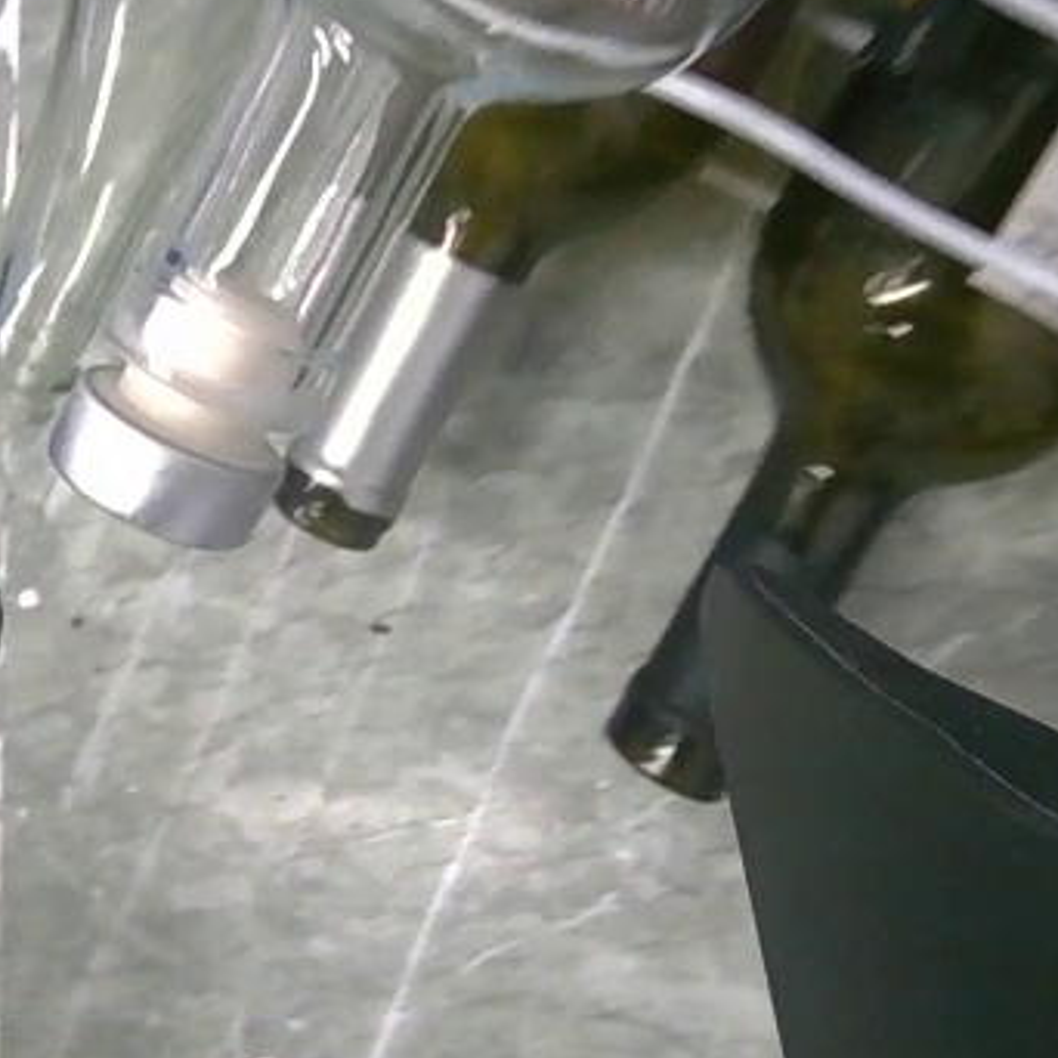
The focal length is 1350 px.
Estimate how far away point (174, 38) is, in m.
0.359
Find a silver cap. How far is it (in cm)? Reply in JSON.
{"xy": [190, 496], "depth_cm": 18.5}
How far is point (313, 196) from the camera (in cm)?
19.1
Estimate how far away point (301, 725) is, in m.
0.356
